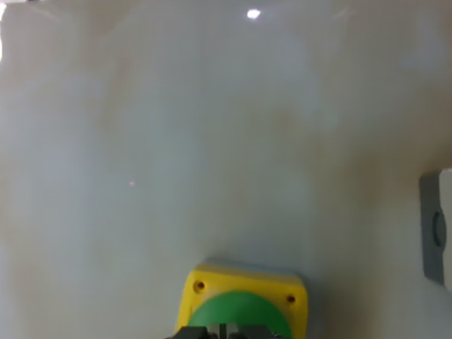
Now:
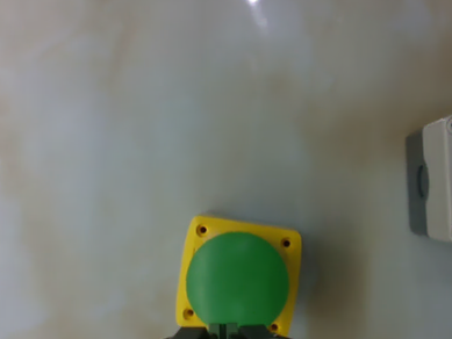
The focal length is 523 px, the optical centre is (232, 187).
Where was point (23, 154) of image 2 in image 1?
[16, 197]
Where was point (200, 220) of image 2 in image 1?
[197, 275]
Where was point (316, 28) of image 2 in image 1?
[323, 62]
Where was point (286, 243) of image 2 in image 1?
[291, 299]
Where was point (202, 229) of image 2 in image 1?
[200, 284]
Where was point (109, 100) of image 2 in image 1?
[105, 139]
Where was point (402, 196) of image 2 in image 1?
[417, 241]
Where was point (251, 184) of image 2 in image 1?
[255, 227]
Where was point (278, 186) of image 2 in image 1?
[284, 230]
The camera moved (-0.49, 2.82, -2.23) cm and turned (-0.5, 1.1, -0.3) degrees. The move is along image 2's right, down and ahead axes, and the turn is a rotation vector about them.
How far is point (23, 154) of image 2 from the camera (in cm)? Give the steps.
Match in image 1: (16, 197)
Lens distortion: small
Corrected for the turn = (16, 197) rotated by (0.5, -1.1, 0.3) degrees = (4, 191)
Disparity in y = 191 - 154 = 37 px
Pixels from centre = 191 - 187 = 4 px
Depth = (focal length × move down - pixels from centre × move ahead) / disparity = (523 × 2.82 - 4 × (-2.23)) / 37 = (1474.86 - (-8.92)) / 37 = 1483.78 / 37 = 40.1 cm
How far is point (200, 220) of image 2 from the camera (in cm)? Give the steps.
Match in image 1: (197, 275)
Lens distortion: small
Corrected for the turn = (197, 275) rotated by (0.5, -1.1, 0.3) degrees = (187, 270)
Disparity in y = 270 - 220 = 50 px
Pixels from centre = 270 - 187 = 83 px
Depth = (focal length × move down - pixels from centre × move ahead) / disparity = (523 × 2.82 - 83 × (-2.23)) / 50 = (1474.86 - (-185.09)) / 50 = 1659.95 / 50 = 33.2 cm
